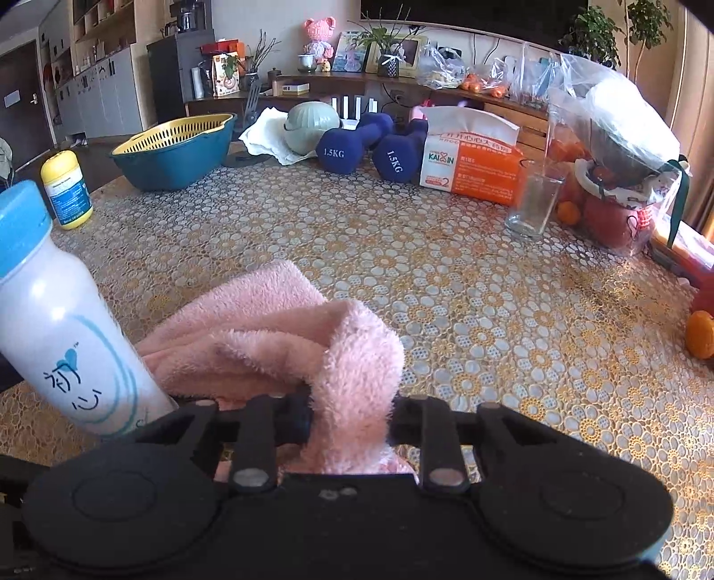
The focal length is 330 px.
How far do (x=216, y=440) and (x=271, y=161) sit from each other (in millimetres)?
474

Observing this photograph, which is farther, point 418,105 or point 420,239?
point 418,105

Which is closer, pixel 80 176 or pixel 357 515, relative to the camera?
pixel 357 515

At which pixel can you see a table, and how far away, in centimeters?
(446, 277), 27.7 centimeters

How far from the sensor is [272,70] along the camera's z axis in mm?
1806

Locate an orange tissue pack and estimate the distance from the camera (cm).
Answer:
(473,163), 35.4 cm

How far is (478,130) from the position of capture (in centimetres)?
35.4

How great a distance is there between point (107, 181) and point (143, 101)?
969mm

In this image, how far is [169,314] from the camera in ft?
0.784

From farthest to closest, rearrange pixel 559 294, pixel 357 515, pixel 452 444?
1. pixel 559 294
2. pixel 452 444
3. pixel 357 515

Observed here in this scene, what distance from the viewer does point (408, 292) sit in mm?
263

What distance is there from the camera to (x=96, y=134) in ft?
8.513

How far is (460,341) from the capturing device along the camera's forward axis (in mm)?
228

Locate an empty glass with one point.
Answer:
(536, 201)

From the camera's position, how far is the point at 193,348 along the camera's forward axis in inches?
5.65

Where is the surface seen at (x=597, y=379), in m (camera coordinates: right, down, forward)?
(0.189, 0.057, 0.199)

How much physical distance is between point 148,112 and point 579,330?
10.874 feet

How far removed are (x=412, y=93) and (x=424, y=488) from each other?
1.893 metres

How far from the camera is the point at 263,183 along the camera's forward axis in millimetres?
407

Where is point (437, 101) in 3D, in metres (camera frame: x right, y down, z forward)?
(0.439, -1.034, 1.422)
